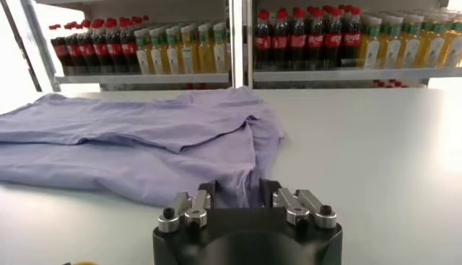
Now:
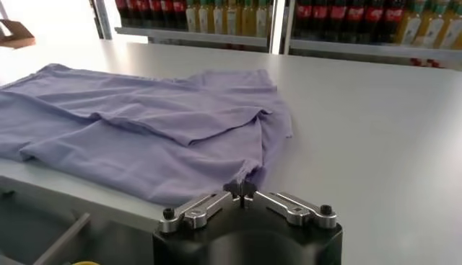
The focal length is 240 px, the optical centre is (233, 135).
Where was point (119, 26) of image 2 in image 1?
[61, 75]
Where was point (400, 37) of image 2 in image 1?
[362, 60]
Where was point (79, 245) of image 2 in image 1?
out of view
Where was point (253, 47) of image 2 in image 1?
[214, 83]
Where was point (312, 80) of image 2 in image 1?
[290, 117]
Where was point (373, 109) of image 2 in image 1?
[382, 149]
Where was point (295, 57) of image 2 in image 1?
[264, 91]
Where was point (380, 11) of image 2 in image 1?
[339, 36]
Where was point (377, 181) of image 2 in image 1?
out of view
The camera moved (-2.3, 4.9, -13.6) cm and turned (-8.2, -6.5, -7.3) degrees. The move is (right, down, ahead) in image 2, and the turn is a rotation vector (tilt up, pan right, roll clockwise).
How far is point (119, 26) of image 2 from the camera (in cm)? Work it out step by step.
Match in image 1: (61, 75)
Lens distortion: small
With the camera's turn undone = (61, 75) rotated by (8.2, 6.5, 7.3) degrees = (102, 23)
Disparity in x = 102 − 119 = -17 px
Pixels from centre = 102 − 233 = -131 px
Depth = (focal length × move right − pixels from centre × move ahead) ÷ disparity = (240 × (-2.3) − (-131) × (-13.6)) ÷ (-17) = (-552 − 1781.6) ÷ (-17) = -2333.6 ÷ (-17) = 137.3 cm
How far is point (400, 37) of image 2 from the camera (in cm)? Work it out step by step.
Match in image 1: (362, 60)
Lens distortion: small
With the camera's turn undone = (362, 60) rotated by (8.2, 6.5, 7.3) degrees = (420, 34)
Disparity in x = 420 − 400 = 20 px
Pixels from centre = 420 − 233 = 187 px
Depth = (focal length × move right − pixels from centre × move ahead) ÷ disparity = (240 × (-2.3) − 187 × (-13.6)) ÷ 20 = (-552 − (-2543.2)) ÷ 20 = 1991.2 ÷ 20 = 99.6 cm
